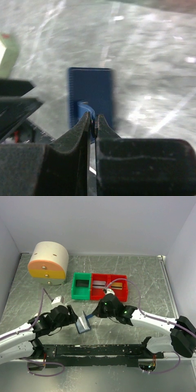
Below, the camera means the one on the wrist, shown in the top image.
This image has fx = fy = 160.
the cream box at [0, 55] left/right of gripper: left
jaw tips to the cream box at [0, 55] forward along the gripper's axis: 22.0 cm
